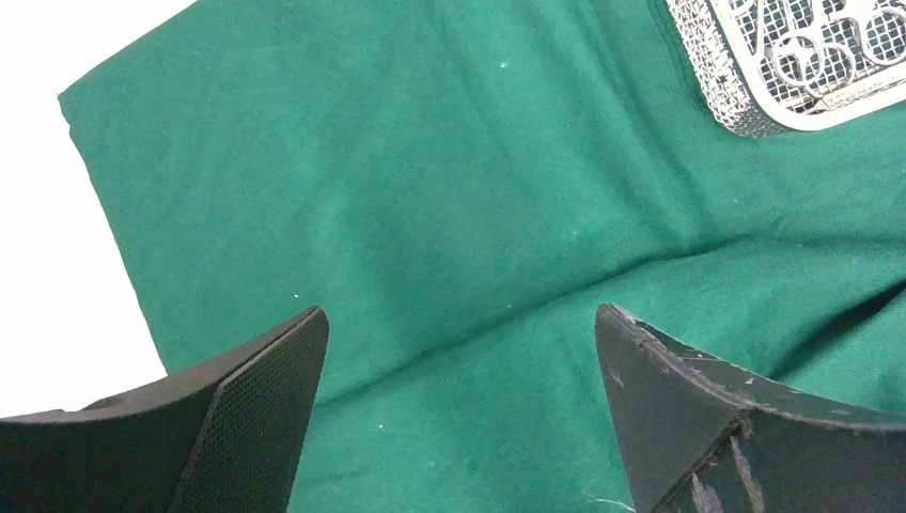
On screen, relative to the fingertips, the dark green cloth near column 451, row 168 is higher.
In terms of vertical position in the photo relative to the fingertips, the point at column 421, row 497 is further down.
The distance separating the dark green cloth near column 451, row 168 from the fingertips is 0.173 m.
